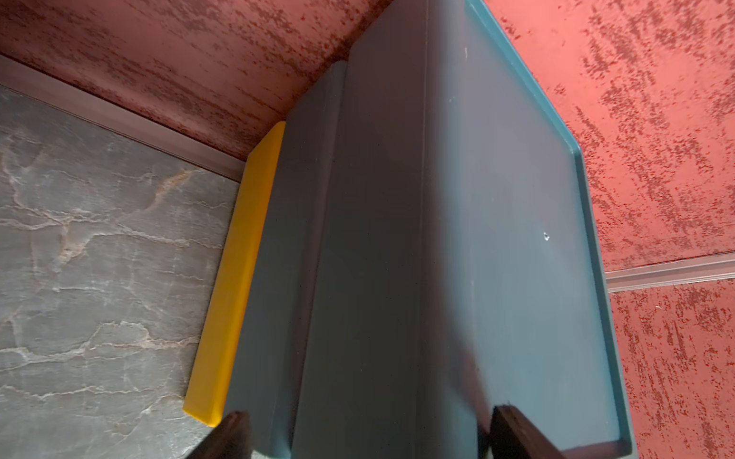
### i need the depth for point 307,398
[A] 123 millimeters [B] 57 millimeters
[A] 123 millimeters

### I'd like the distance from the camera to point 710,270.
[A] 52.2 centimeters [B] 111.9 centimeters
[A] 52.2 centimeters

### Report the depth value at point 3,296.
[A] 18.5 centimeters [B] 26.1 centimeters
[A] 18.5 centimeters

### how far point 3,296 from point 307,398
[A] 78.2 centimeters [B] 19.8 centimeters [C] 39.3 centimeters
[B] 19.8 centimeters

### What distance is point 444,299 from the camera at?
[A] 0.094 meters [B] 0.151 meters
[A] 0.094 meters

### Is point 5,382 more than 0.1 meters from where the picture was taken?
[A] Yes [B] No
[A] Yes

